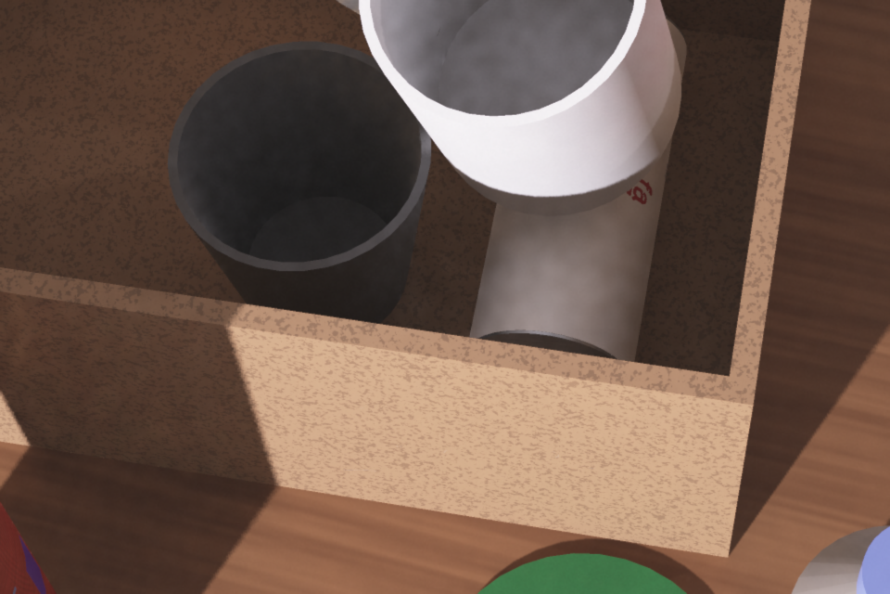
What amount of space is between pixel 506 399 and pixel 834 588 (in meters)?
0.110

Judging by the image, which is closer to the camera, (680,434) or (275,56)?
(680,434)

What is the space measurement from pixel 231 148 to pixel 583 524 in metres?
0.167

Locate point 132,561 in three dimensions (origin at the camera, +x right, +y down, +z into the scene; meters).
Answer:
(-0.101, 0.085, 0.744)

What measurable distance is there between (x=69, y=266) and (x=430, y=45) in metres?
0.161

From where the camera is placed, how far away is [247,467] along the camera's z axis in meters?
0.744

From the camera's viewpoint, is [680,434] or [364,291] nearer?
[680,434]

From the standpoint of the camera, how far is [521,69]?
0.728 meters

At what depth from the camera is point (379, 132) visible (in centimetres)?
75.1

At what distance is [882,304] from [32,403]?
0.921 feet

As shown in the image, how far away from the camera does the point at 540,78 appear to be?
28.61 inches

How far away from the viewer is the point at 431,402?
0.667m

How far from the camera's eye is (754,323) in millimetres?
638

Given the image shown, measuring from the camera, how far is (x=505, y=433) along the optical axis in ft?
2.225

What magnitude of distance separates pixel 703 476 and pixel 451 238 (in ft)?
0.492

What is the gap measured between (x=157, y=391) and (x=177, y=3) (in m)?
0.192

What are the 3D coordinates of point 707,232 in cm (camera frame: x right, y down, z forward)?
(8.9, -2.2, 78.3)

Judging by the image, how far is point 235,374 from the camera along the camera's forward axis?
67.7cm

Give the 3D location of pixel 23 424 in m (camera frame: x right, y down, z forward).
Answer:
(-0.136, 0.041, 0.747)

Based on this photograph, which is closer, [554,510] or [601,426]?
[601,426]

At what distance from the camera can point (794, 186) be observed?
0.793 m
